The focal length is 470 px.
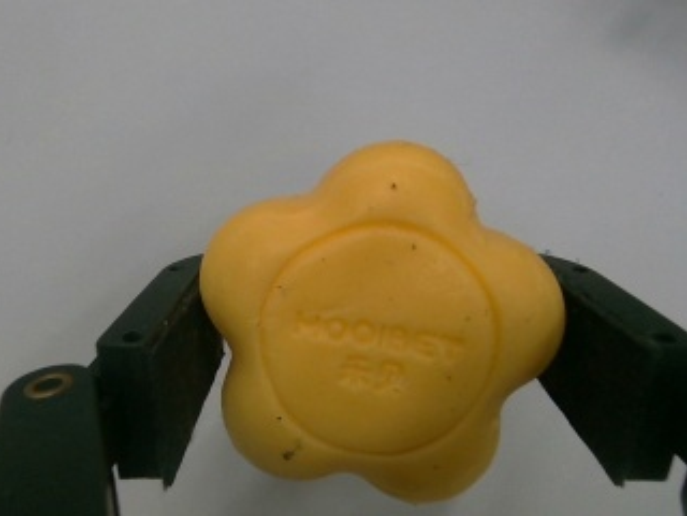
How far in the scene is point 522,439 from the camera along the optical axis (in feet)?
0.454

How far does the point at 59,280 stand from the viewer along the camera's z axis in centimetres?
15.4

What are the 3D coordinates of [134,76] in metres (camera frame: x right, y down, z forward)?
(-0.088, -0.076, 0.191)

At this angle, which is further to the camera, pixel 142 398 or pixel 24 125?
pixel 24 125

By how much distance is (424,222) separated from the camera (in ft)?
0.222

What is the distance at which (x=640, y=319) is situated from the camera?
0.242ft

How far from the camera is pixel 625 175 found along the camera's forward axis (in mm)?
178

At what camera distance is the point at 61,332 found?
14.7 centimetres

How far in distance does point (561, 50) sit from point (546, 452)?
0.537 ft

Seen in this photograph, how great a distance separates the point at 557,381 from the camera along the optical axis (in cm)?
8.9

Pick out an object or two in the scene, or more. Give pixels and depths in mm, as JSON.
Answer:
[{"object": "yellow flower-shaped soap", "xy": [383, 323], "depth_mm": 69}]

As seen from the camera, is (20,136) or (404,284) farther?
(20,136)

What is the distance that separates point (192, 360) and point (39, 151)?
0.145 m

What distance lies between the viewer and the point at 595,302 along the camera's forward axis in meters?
0.080

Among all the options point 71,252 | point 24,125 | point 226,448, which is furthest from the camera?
point 24,125

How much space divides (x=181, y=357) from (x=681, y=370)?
74 millimetres

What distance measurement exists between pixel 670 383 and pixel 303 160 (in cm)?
13.6

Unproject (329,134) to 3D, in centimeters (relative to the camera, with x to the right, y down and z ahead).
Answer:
(-0.6, -4.8, 18.1)
